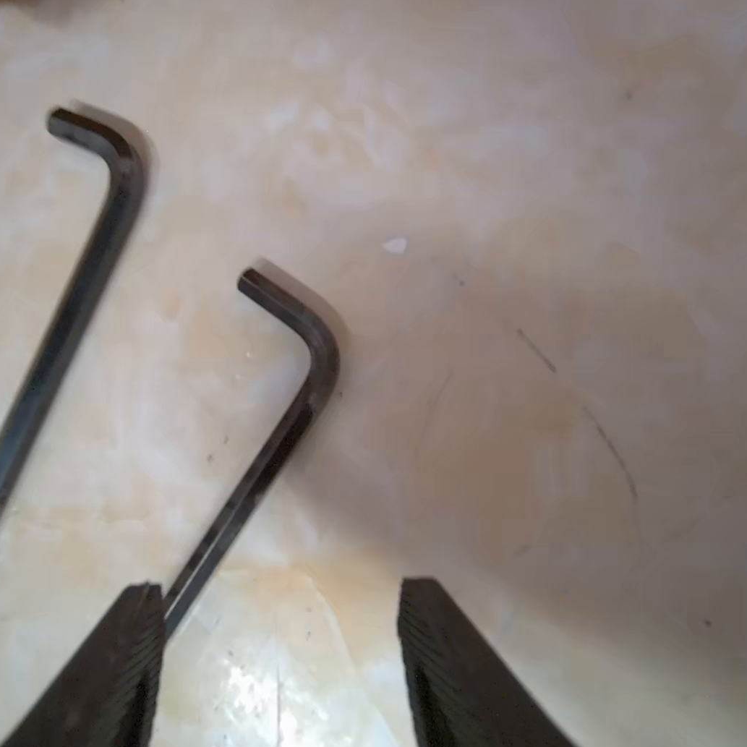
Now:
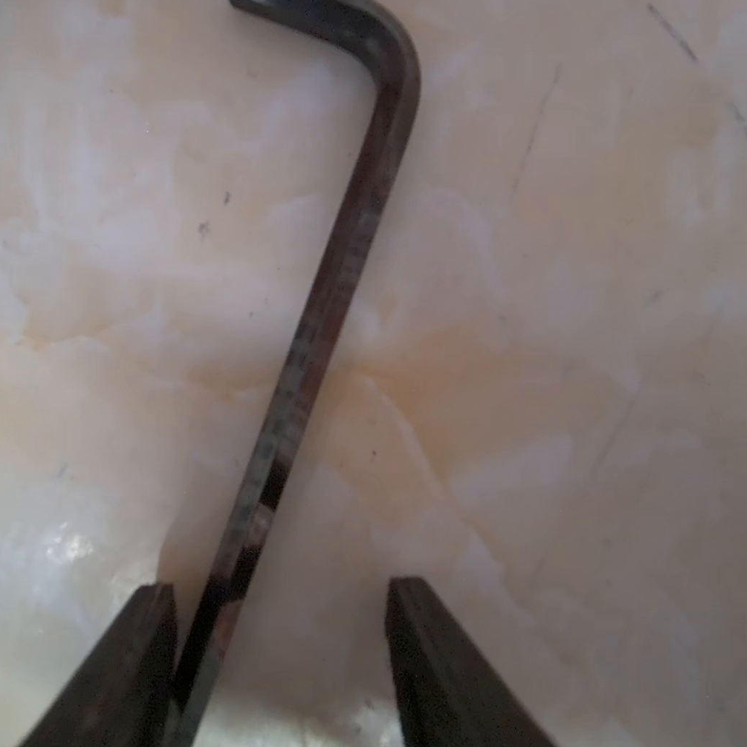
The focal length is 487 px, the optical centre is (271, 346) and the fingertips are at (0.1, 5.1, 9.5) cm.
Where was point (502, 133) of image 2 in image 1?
[407, 414]
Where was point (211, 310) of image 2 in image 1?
[209, 512]
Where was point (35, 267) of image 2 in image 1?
[112, 471]
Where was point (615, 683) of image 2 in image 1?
out of view
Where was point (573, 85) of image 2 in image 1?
[460, 384]
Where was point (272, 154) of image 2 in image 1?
[255, 414]
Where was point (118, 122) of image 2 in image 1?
[167, 385]
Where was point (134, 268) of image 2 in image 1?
[167, 480]
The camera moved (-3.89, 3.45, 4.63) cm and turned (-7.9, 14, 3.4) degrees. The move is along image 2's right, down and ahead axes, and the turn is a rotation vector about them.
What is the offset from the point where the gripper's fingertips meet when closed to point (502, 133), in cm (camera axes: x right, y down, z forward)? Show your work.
In image 1: (407, 414)
Lens distortion: small
Corrected for the turn = (407, 414) rotated by (7.9, -14, -3.4) degrees = (286, 341)
Parallax in x = 286 - 502 = -216 px
Pixels from centre = 286 - 271 = 15 px
Depth = (focal length × move right - pixels from centre × move ahead) / parallax = (487 × (-3.89) - 15 × 4.63) / (-216) = (-1894.43 - 69.45) / (-216) = -1963.88 / (-216) = 9.1 cm
Right of the camera ≈ 4.3 cm
Down from the camera ≈ -3.7 cm
Offset = (right, down, depth) - fingertips = (4.3, -3.7, 9.1) - (0.1, 5.1, 9.5) = (4.2, -8.8, -0.4) cm
Is that point where the fingertips would close? no
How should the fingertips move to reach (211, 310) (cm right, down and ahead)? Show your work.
In image 1: (209, 512)
Lens distortion: small, but non-square pixels can throw off triangulation
Depth ≈ 9.3 cm
Right of the camera = (x - centre x) × depth / focal length = (211 - 271) × 9.3 / 487 = -1.1 cm
Down from the camera = (y - centre y) × depth / focal length = (310 - 346) × 9.3 / 487 = -0.7 cm
Offset = (right, down, depth) - fingertips = (-1.1, -0.7, 9.3) - (0.1, 5.1, 9.5) = (-1.2, -5.8, -0.2) cm
Is that point where the fingertips would close? no
